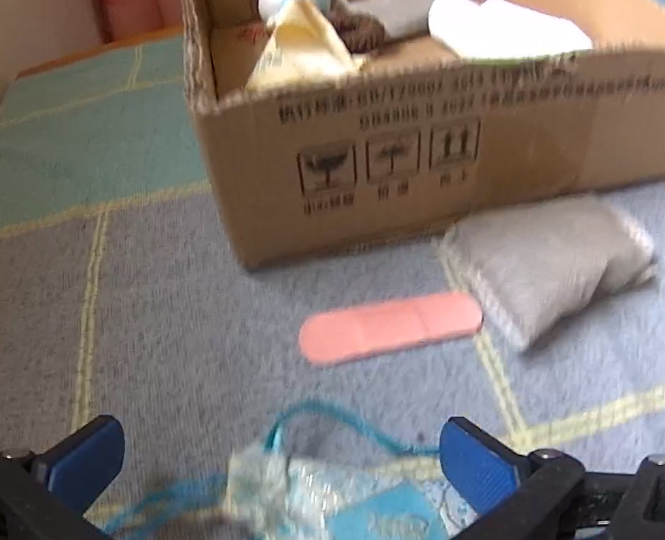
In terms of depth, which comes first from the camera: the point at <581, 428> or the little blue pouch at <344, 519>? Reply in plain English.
The little blue pouch at <344, 519> is closer to the camera.

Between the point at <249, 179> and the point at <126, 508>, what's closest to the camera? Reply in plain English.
the point at <126, 508>

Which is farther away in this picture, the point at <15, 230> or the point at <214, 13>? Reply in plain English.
The point at <214, 13> lies farther out.

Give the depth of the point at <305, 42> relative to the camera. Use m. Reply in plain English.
About 0.24 m from the camera.

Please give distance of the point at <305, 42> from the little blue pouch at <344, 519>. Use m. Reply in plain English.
It's about 0.21 m.

